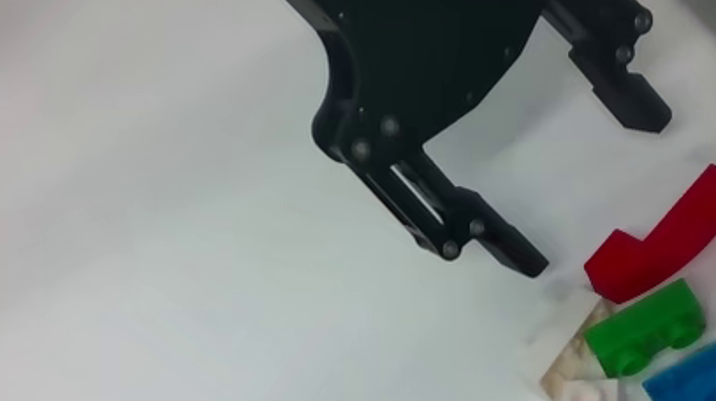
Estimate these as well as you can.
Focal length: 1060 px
**How far off is the small green block at pixel (667, 320) from whoever took this picture? [cm] Round it. Write numbers in words.**
thirty centimetres

**What size is the small green block at pixel (667, 320) along its longest edge? [cm] Round it. Write numbers in words.**
three centimetres

